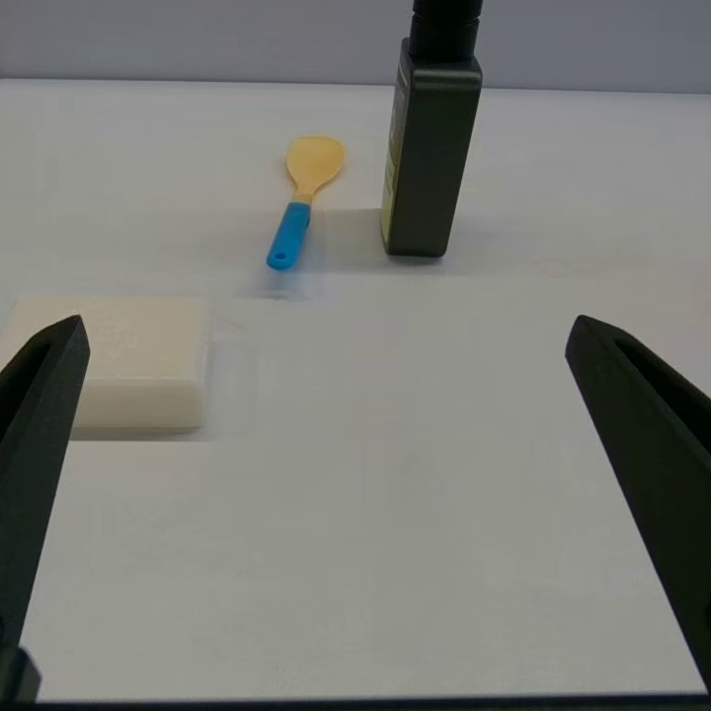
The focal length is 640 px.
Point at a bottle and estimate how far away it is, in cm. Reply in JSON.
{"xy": [439, 70], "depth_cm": 29.7}
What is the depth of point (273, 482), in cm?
23.9
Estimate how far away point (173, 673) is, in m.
0.186
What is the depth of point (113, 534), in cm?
22.1
